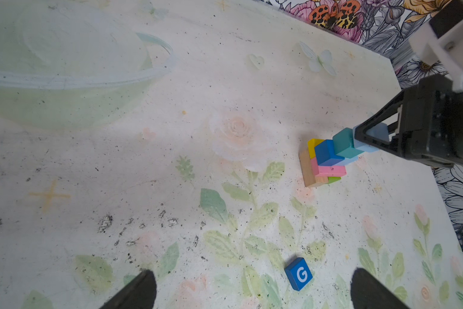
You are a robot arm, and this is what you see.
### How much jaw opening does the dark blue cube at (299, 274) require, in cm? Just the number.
3.3

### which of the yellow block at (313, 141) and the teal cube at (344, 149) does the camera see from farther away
yellow block

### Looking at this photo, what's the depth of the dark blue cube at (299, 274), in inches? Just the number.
11.2

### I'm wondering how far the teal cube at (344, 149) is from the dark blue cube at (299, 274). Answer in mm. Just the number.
177

